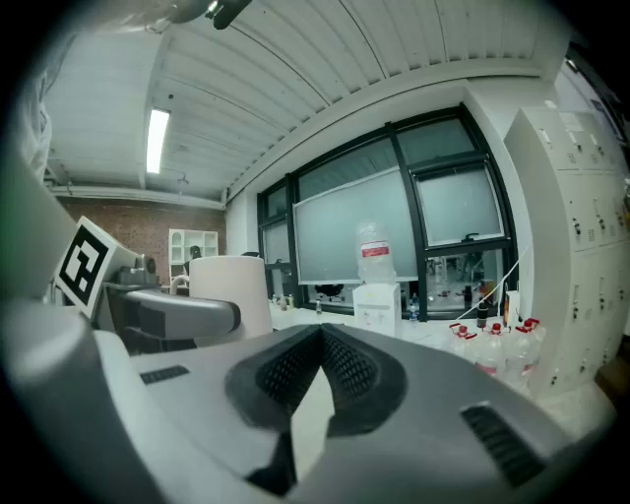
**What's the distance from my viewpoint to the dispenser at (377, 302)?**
0.93m

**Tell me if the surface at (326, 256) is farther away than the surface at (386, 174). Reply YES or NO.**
YES

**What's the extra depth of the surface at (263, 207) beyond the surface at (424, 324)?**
1.69m

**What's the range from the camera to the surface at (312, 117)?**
1.50m

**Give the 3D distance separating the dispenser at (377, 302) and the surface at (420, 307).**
0.65m

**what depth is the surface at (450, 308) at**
1.14m

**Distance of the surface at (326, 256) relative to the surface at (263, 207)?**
1.78m

